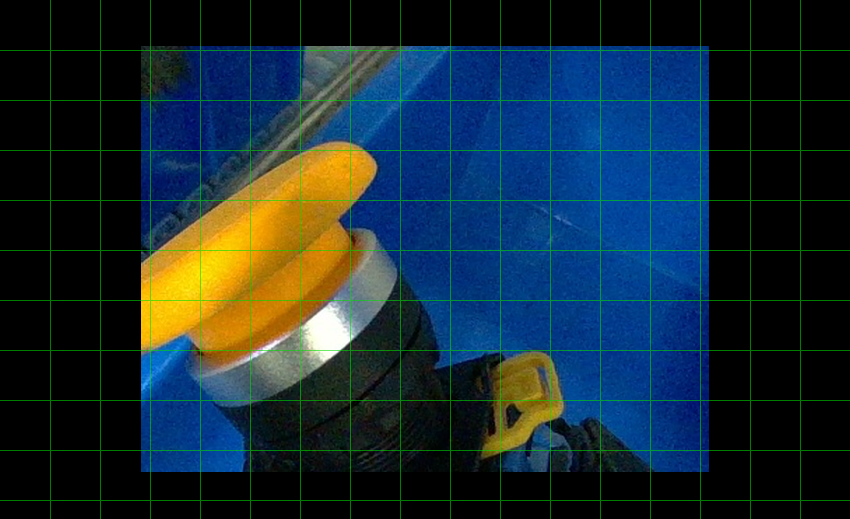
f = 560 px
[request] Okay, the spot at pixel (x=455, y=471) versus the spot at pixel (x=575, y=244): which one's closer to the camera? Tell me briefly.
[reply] Looks like the spot at pixel (x=455, y=471).
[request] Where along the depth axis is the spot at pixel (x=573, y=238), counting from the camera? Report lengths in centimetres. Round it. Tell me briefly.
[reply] About 45 cm from the camera.
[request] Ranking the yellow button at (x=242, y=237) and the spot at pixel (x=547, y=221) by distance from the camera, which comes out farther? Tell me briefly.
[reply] Probably the spot at pixel (x=547, y=221).
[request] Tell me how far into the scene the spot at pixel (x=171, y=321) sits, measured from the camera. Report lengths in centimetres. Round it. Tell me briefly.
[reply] Somewhere near 6 cm.
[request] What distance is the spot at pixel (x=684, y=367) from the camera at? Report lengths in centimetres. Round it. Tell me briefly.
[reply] The spot at pixel (x=684, y=367) sits about 41 cm away.
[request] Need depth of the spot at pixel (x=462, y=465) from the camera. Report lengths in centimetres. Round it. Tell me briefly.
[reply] Around 8 cm.
